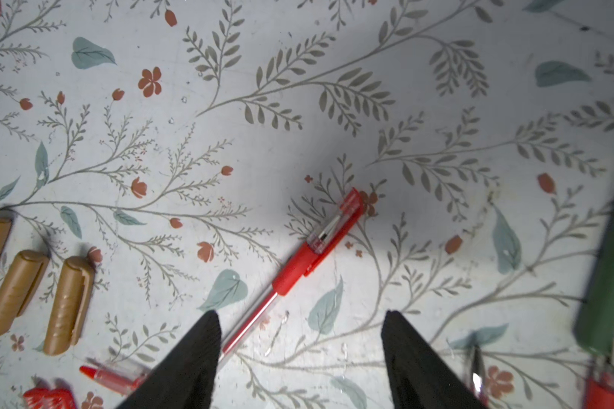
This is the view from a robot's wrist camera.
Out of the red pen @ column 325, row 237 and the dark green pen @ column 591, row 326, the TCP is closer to the red pen.
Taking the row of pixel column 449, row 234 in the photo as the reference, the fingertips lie below it.
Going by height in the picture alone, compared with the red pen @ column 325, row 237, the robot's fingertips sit lower.
